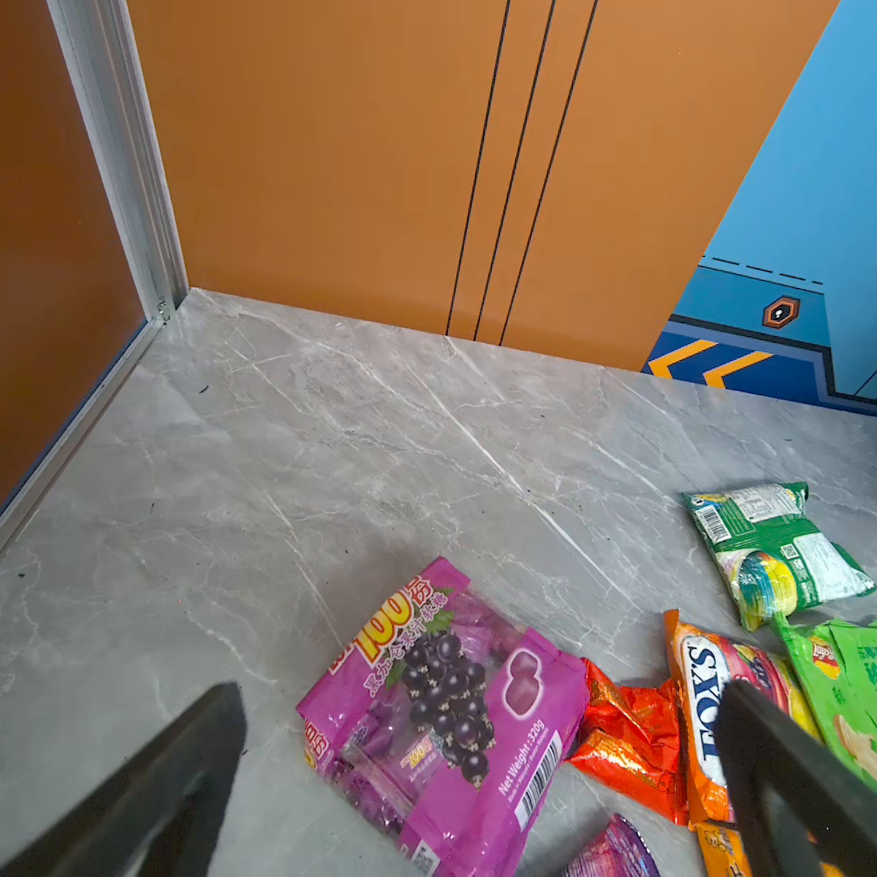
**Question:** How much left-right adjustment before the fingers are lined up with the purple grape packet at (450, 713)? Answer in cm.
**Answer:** Approximately 1.6 cm left.

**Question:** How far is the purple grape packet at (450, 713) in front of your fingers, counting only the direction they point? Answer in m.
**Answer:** About 0.127 m along the axis.

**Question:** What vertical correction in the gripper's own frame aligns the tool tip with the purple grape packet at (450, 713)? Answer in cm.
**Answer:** It's 18.1 cm down in the gripper's frame.

